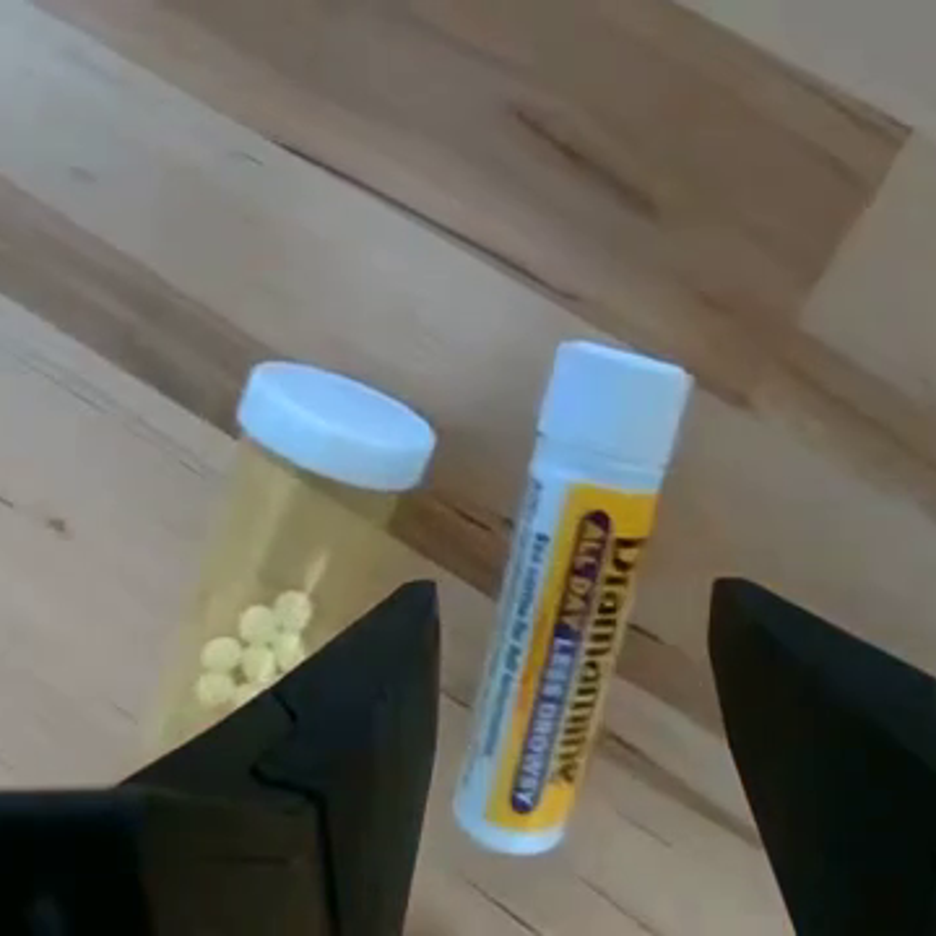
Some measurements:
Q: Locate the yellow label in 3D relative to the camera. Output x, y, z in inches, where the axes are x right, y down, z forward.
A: (0.3, 0.8, 4.4)
